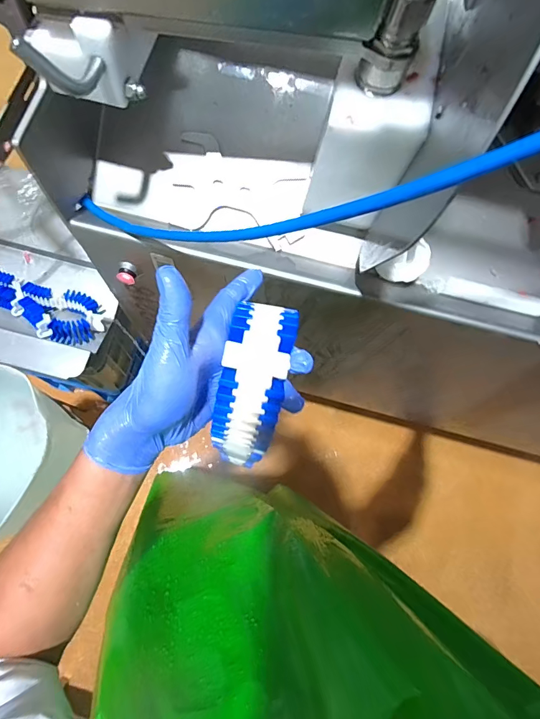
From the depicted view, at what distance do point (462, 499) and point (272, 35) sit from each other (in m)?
1.549

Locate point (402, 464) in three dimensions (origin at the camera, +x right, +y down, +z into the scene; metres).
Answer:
(0.483, 0.389, 1.532)

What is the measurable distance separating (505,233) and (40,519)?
645 millimetres

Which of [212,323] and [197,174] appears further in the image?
[197,174]

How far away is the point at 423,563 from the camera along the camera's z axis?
150.3cm

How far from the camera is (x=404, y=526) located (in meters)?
1.525

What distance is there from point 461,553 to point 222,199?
1500mm

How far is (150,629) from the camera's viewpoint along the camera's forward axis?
0.288 m

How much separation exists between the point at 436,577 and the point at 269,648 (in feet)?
4.924

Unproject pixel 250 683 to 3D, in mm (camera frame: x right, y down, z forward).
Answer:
(-12, 179, 220)

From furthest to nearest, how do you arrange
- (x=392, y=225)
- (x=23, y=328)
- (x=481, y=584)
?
(x=481, y=584)
(x=23, y=328)
(x=392, y=225)

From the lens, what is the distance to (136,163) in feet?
1.805

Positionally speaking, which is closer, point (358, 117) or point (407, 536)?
point (358, 117)

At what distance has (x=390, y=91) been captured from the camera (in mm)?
406

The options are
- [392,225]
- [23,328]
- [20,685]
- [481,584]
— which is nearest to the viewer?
[20,685]

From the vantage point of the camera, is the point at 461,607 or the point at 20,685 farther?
the point at 461,607

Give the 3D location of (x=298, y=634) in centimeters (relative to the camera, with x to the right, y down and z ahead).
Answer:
(1.6, 17.3, 25.4)

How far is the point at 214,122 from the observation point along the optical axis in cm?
53.6

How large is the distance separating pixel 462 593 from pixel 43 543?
161.3 cm

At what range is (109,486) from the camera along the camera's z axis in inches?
10.48

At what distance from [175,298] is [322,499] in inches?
54.61

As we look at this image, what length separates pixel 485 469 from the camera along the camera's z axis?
1464 millimetres

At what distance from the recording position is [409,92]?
0.408 meters
